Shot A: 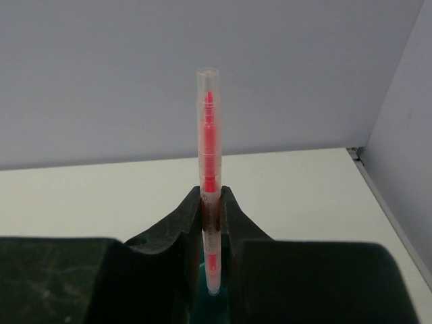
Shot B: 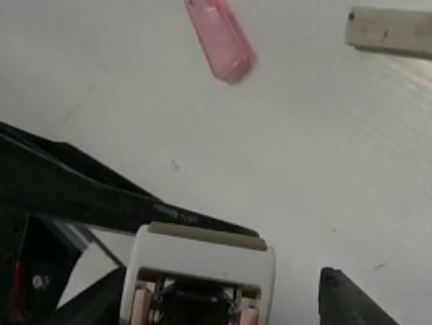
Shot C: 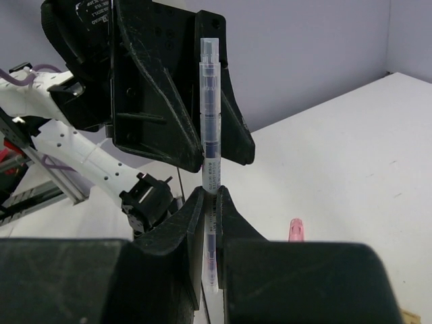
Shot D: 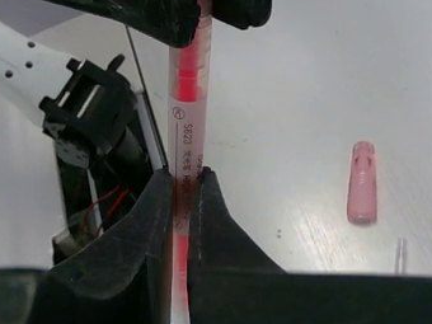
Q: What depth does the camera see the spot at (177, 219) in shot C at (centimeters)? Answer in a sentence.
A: The depth of the spot at (177, 219) in shot C is 9.7 centimetres.
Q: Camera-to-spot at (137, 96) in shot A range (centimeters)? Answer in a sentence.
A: The spot at (137, 96) in shot A appears at a camera distance of 40.6 centimetres.
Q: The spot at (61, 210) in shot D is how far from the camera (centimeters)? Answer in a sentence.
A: The distance between the lens and the spot at (61, 210) in shot D is 57.2 centimetres.
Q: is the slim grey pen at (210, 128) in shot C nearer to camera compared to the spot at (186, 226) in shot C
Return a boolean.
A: False
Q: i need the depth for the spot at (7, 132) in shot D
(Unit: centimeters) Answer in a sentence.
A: The spot at (7, 132) in shot D appears at a camera distance of 65.6 centimetres.
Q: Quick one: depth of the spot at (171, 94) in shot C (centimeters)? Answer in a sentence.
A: Seen from the camera, the spot at (171, 94) in shot C lies at a depth of 15.1 centimetres.
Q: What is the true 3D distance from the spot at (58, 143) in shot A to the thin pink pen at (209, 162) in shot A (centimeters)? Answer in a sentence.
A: From the spot at (58, 143) in shot A to the thin pink pen at (209, 162) in shot A it is 44.8 centimetres.
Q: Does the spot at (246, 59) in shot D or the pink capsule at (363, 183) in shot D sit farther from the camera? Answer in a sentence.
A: Of the spot at (246, 59) in shot D and the pink capsule at (363, 183) in shot D, the one farther from the camera is the spot at (246, 59) in shot D.
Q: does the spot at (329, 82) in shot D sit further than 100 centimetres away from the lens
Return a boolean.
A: False
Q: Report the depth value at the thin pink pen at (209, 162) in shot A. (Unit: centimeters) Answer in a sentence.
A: The thin pink pen at (209, 162) in shot A appears at a camera distance of 11.3 centimetres.
